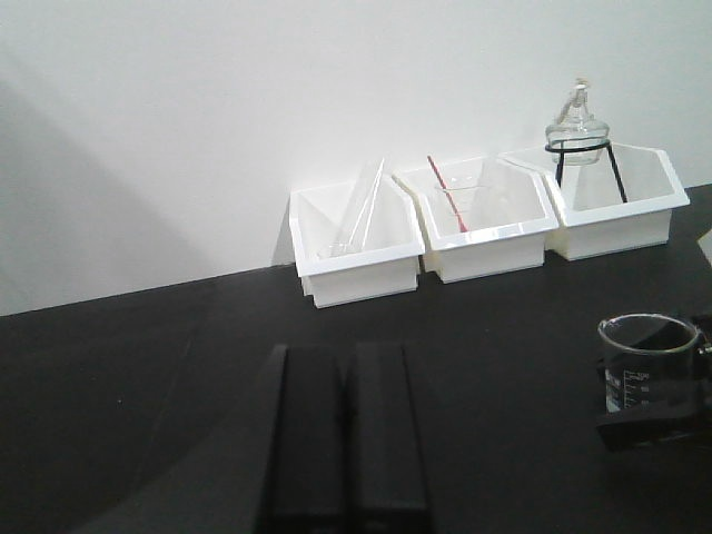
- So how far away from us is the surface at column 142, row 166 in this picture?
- It's roughly 0.811 m from the lens.
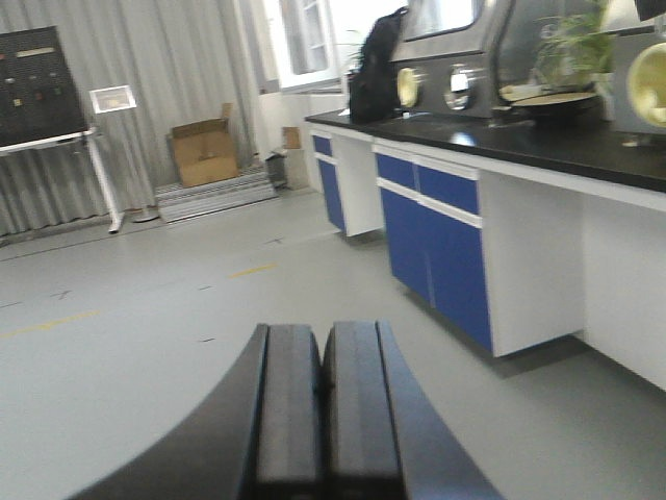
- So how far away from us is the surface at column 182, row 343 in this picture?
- It's roughly 2.198 m from the lens.
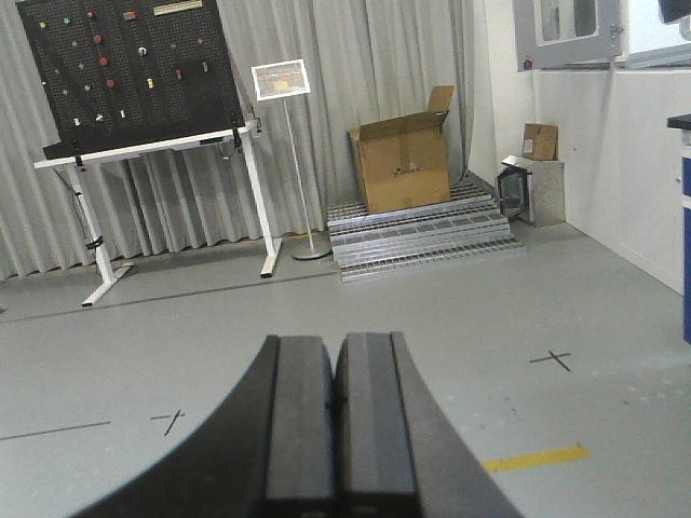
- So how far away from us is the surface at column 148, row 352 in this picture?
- It's roughly 2.370 m from the lens.
